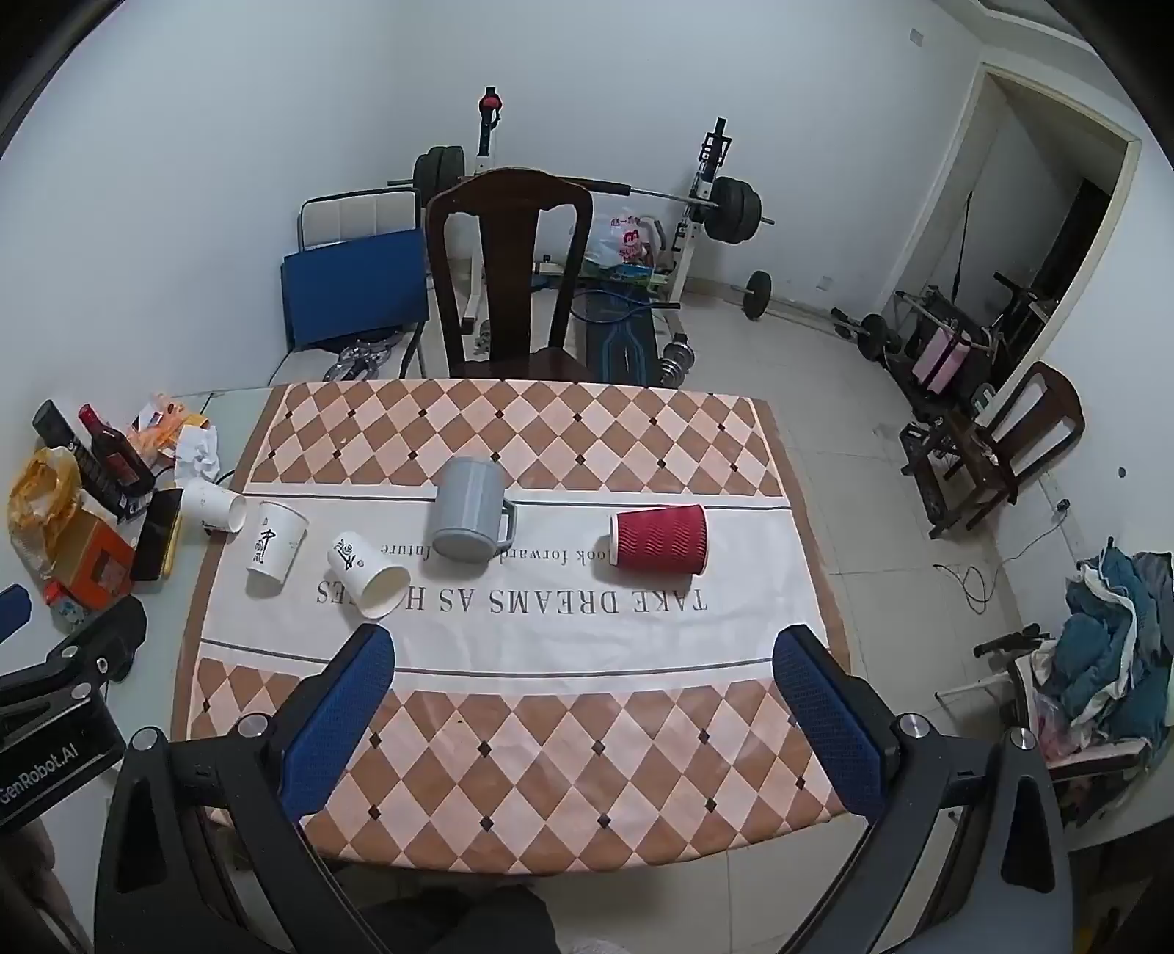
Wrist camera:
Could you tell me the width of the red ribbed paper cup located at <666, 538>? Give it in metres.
0.074 metres
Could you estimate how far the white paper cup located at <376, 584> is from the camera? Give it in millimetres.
465 millimetres
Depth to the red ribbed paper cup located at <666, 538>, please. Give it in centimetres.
50.6 centimetres
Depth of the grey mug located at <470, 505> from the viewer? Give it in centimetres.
48.9 centimetres
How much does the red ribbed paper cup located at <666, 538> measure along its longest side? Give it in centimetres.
11.0 centimetres
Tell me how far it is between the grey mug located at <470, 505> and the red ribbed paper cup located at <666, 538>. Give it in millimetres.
222 millimetres
